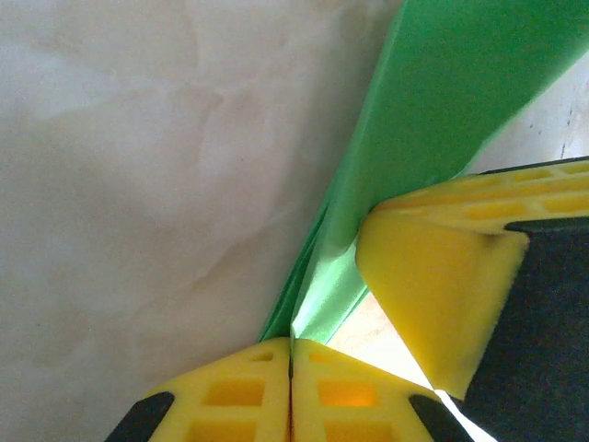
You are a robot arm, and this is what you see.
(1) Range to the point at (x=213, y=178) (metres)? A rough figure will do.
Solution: About 0.07 m
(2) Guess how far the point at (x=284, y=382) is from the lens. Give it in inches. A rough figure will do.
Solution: About 3 in
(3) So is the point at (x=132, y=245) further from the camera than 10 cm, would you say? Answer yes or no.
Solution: No
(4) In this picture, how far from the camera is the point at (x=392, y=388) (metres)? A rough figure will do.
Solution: About 0.07 m
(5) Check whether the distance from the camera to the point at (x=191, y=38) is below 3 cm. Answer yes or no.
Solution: No
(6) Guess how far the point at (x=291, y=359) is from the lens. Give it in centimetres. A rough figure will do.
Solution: About 8 cm
